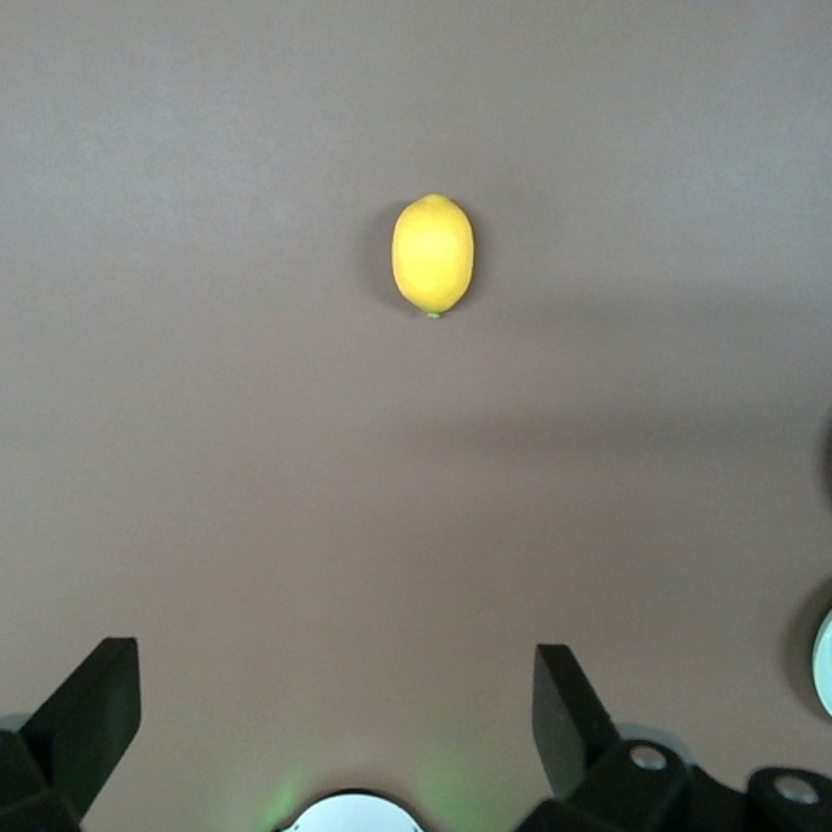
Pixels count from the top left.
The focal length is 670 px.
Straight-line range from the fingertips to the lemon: 0.384 m.
